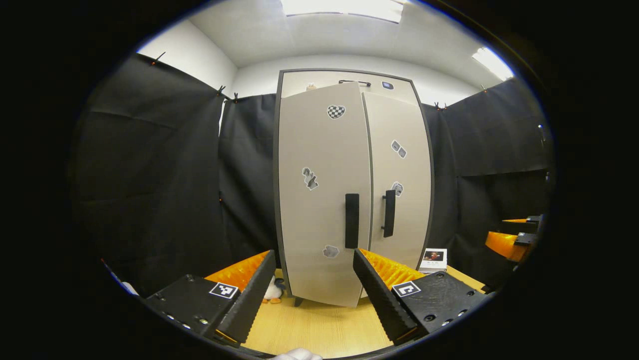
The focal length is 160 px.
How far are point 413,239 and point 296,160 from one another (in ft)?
1.519

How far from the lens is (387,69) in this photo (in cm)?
142.7

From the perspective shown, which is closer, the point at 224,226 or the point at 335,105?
the point at 335,105

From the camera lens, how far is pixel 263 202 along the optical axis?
3.408ft

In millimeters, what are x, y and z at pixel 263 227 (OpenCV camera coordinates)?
(-379, 354, 1032)

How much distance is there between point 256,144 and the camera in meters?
1.055

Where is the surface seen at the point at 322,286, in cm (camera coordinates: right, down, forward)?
(1.5, 38.4, 41.8)

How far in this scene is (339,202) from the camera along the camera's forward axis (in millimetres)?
386

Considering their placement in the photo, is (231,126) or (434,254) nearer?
(434,254)

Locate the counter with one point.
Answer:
(319, 330)

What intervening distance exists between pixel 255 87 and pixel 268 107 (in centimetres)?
87.8

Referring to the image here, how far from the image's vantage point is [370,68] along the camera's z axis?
145.7 cm

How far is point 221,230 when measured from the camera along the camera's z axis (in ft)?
3.108

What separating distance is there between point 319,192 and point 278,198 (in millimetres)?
125

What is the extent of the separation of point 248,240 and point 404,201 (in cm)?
105.8

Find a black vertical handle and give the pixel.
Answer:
(352, 220)

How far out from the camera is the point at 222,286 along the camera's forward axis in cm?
6.4

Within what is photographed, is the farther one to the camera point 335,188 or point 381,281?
point 335,188

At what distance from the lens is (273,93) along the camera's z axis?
1.079m
